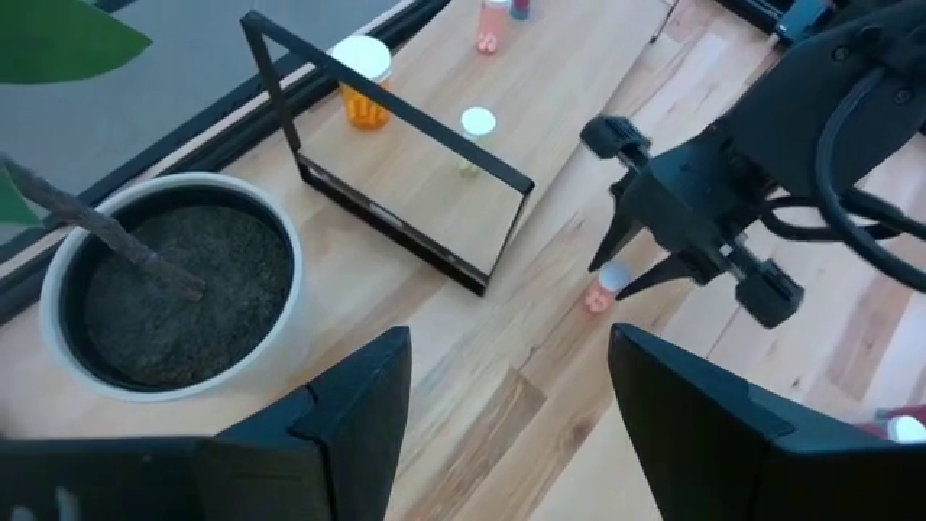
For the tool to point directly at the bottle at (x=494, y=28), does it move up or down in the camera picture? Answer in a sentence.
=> Pointing the TCP at the bottle at (x=494, y=28) means moving it in the image up.
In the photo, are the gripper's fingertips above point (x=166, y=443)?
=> Yes.
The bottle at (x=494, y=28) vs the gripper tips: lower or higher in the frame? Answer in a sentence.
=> The bottle at (x=494, y=28) is higher in the frame.
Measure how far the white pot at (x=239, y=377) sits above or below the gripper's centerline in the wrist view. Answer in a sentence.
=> The up/down move of the end effector in its own frame that lines it up with the white pot at (x=239, y=377) is 8.4 centimeters down.
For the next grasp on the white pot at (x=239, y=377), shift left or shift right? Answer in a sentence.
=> From the hand's current position, the white pot at (x=239, y=377) is to the left.
